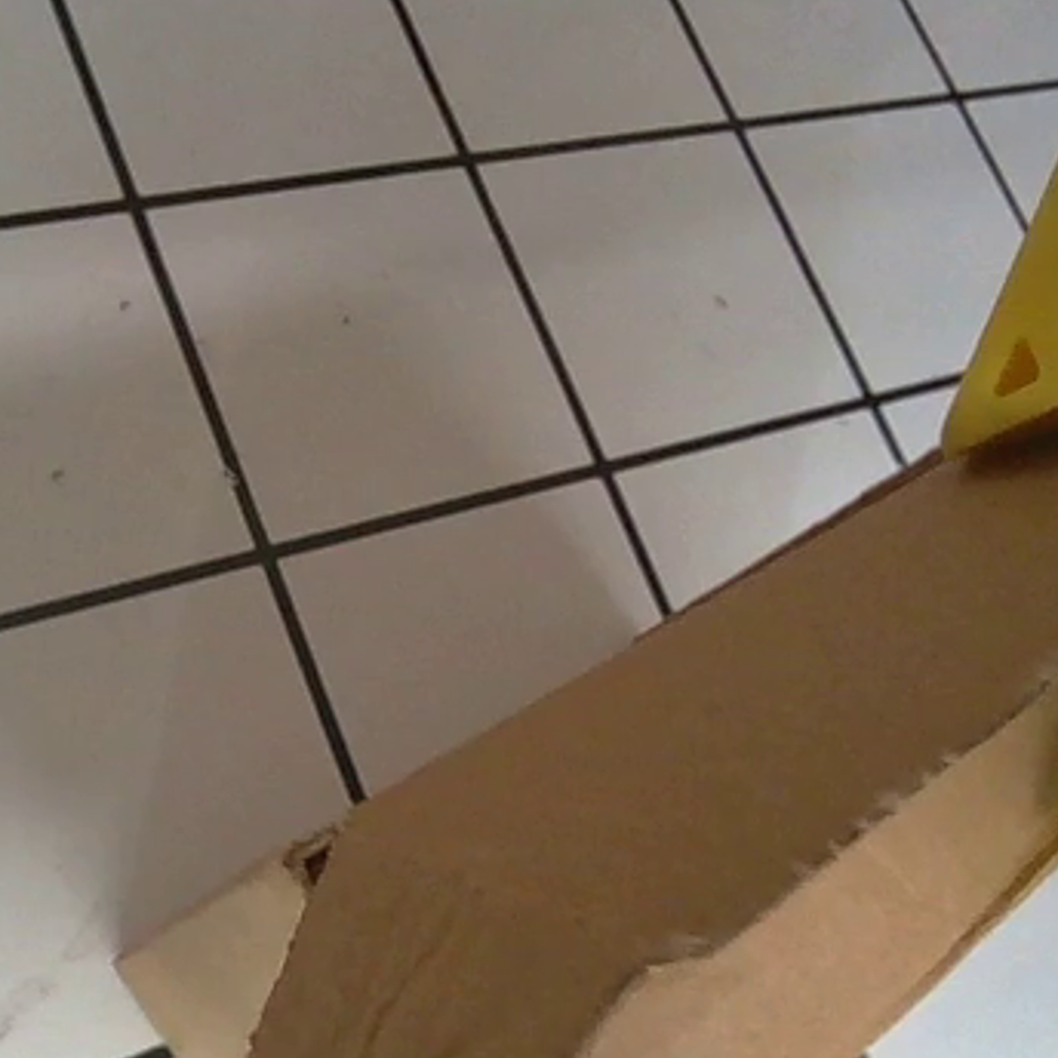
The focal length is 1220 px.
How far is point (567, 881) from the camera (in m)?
0.097
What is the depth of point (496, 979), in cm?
9.2
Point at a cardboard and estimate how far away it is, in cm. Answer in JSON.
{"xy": [745, 831], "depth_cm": 9.3}
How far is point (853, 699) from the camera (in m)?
0.106
